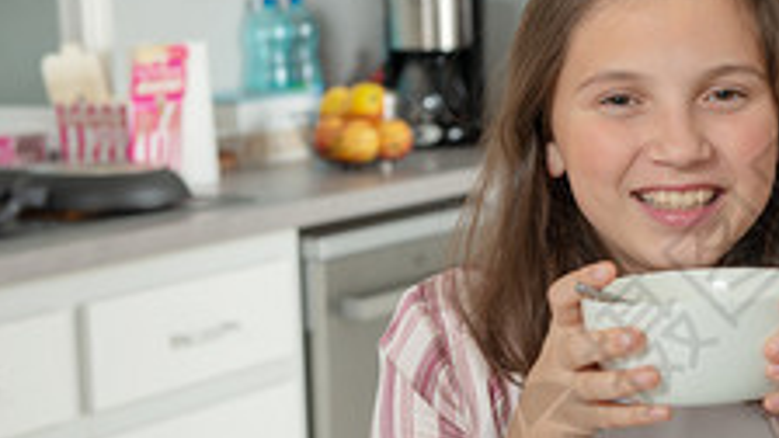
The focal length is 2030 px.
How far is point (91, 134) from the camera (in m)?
3.369
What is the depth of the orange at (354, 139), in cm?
372.1
